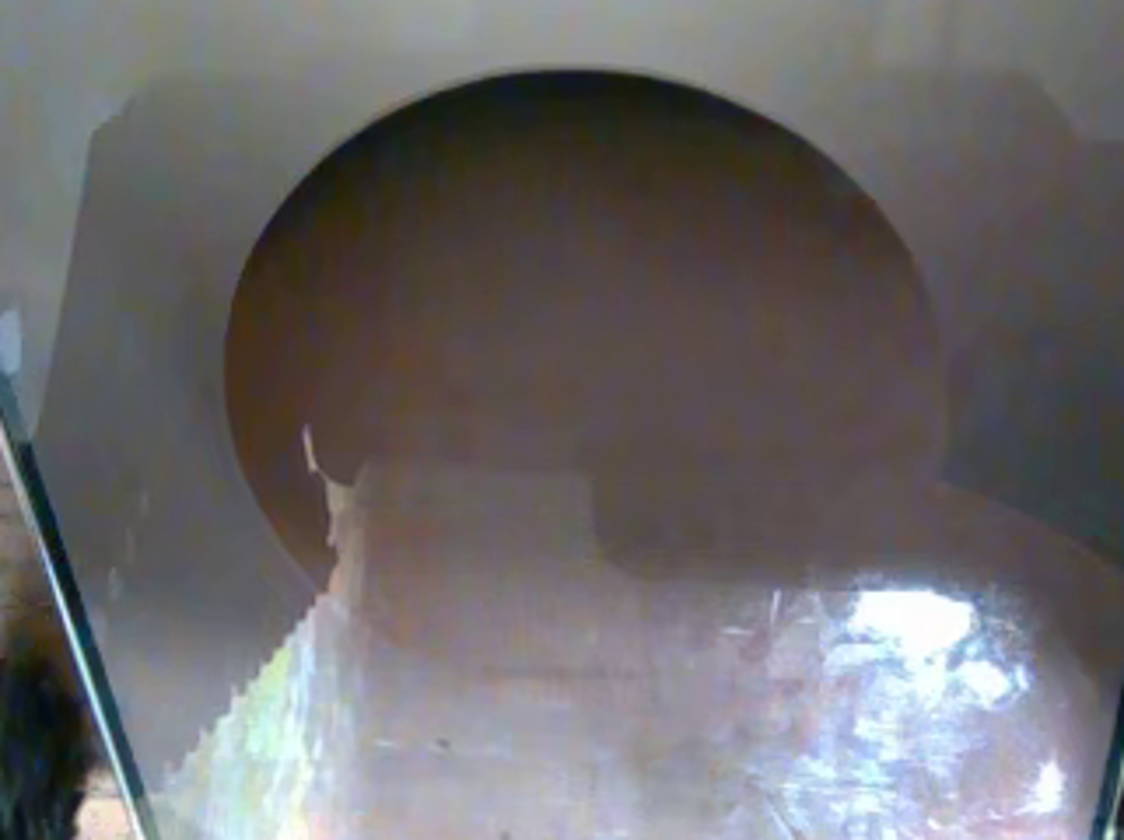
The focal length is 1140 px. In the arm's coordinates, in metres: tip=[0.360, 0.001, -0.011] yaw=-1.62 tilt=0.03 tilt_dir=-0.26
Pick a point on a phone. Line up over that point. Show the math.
Phone: at (583, 92)
Where the gripper would land: (590, 729)
Offset right in the image ~ -0.001 m
Offset up in the image ~ 0.055 m
Image right, in the arm's axes = (cos(yaw), sin(yaw)) = (cos(-1.62), sin(-1.62)) = (-0.049, -0.999)
Image up, in the arm's axes = (-sin(yaw), cos(yaw)) = (0.999, -0.049)
Move = offset right * image right + offset up * image up = -0.001 * (-0.049, -0.999) + 0.055 * (0.999, -0.049) = (0.055, -0.002) m
Target = tip + move = (0.360, 0.001) + (0.055, -0.002) = (0.415, -0.001) m
Length of the move = sqrt(0.055**2 + (-0.002)**2) = 0.055 m
Already lined up (within 0.02 m)? 0.055 >= 0.02, so no
